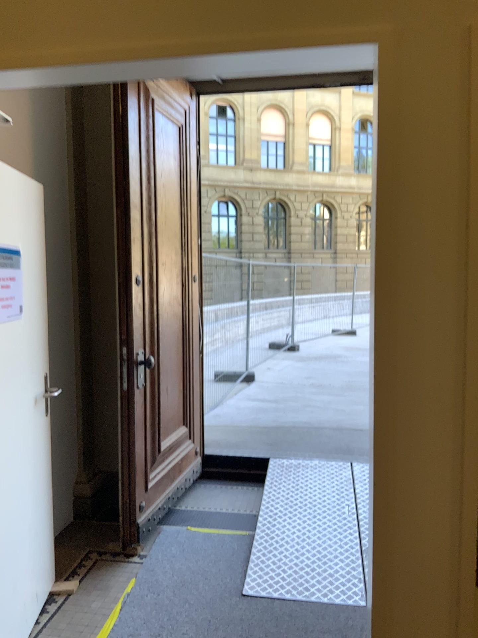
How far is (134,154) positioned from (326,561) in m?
2.38

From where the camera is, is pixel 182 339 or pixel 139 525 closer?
pixel 139 525

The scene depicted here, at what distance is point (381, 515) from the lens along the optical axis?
3.51 ft

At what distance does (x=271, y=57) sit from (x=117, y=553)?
108 inches

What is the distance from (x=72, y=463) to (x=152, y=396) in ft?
2.46

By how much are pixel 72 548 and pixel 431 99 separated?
2959 millimetres

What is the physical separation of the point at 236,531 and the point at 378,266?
2.65 m

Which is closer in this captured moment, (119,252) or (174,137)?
(119,252)

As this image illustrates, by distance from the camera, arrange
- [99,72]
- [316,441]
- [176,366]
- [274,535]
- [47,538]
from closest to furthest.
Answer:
1. [99,72]
2. [47,538]
3. [274,535]
4. [176,366]
5. [316,441]

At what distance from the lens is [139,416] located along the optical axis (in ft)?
9.79

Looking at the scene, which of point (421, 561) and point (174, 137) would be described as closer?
point (421, 561)

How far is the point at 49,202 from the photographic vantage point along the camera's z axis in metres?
3.14

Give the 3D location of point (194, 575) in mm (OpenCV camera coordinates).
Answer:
(-225, 1353, 2758)

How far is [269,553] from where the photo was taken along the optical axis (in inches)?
114

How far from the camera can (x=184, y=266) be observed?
3531 millimetres

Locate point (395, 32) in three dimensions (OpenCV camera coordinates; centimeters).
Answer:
(30, -52, 101)

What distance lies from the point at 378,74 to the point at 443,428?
686 mm

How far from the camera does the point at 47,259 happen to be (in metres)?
3.11

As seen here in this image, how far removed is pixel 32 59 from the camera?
1150mm

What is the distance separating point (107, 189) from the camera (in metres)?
3.57

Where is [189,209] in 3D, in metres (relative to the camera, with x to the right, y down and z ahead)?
(-0.32, -0.68, 3.54)

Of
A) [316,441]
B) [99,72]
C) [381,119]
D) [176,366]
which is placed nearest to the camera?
[381,119]

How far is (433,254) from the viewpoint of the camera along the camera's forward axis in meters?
1.03
